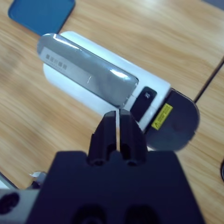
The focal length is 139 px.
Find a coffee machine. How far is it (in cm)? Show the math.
Pixel: (93, 79)
Edges: (40, 38), (192, 136)
Apparent size = sqrt((192 - 40)^2 + (136 - 38)^2) = 181 px
Physical size ≈ 28.4 cm
Distance = focal length * physical size / apparent size = 139 * 28.4 / 181 = 21.8 cm
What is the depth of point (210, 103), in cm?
37.5
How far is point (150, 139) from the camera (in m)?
0.237
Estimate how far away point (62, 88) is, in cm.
23.5
